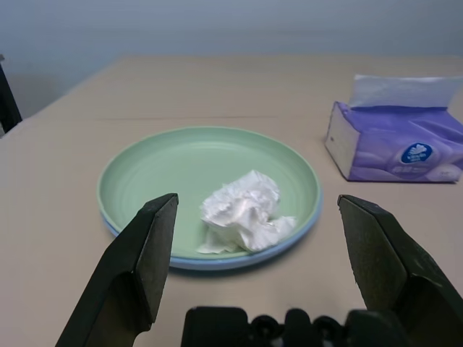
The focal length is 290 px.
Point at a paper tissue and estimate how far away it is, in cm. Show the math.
Pixel: (396, 133)
Opposite edges: (393, 181), (395, 78)
Size in pixels = √((395 - 393)² + (181 - 78)²) = 103 px
Real size ≈ 10.1 cm
Depth = focal length × real size / size in pixels = 290 × 10.1 / 103 = 28.4 cm
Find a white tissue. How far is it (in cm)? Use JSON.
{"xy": [236, 211], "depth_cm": 18.9}
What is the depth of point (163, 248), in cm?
10.1
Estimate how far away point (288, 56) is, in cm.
93.9
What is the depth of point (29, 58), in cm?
103.9
